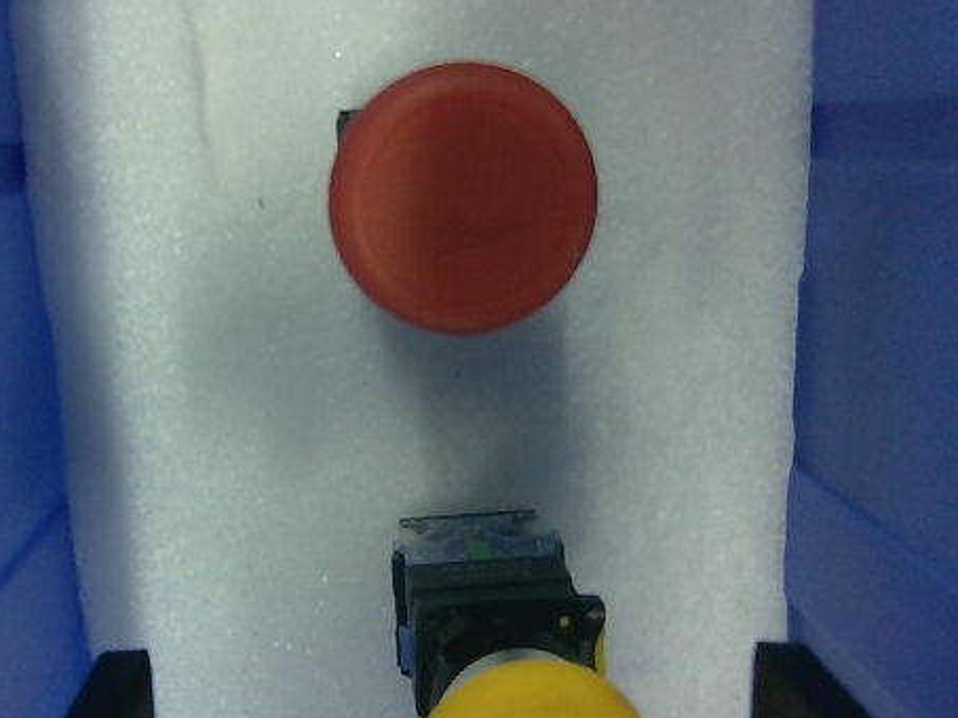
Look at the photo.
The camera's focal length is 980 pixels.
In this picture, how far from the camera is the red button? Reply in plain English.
Looking through the camera, the red button is about 0.136 metres away.

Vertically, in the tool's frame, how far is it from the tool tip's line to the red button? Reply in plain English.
The gripper's vertical error to the red button, expressed in its own frame, is 0.079 metres up.

